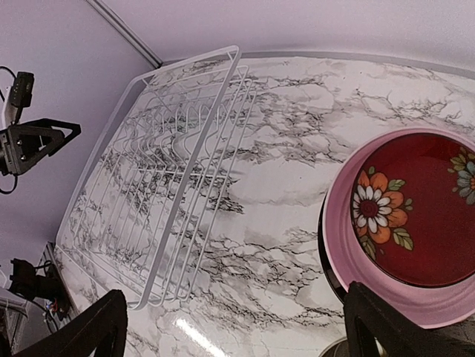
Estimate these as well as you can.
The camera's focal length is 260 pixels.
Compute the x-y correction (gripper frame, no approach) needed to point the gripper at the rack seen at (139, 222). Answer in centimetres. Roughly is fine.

Left by 18 centimetres; down by 21 centimetres

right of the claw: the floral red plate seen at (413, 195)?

Yes

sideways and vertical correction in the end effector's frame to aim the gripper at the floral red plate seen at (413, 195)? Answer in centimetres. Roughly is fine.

Right by 17 centimetres; down by 2 centimetres

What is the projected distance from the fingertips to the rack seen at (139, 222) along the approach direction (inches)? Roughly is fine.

~13 inches

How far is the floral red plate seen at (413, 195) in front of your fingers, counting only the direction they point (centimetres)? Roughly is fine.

~11 centimetres

